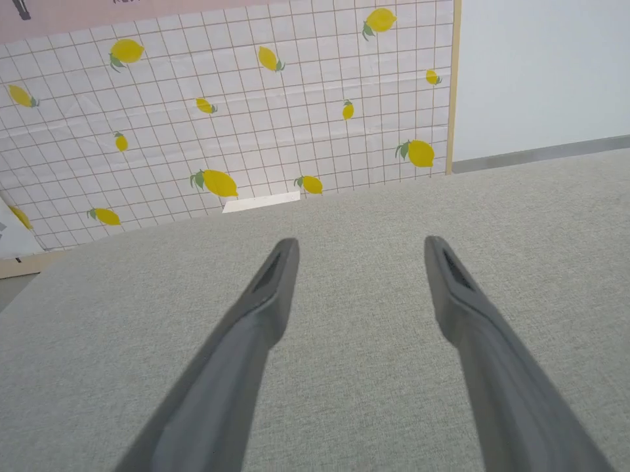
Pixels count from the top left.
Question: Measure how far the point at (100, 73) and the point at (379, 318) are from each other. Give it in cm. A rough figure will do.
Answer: 85 centimetres

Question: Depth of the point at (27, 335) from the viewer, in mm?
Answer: 307 millimetres

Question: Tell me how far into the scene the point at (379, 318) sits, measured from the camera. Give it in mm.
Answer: 239 millimetres

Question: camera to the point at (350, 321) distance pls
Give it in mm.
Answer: 242 millimetres

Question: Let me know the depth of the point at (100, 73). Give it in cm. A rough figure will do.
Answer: 74 centimetres

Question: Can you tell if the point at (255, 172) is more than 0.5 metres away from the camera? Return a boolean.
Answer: True

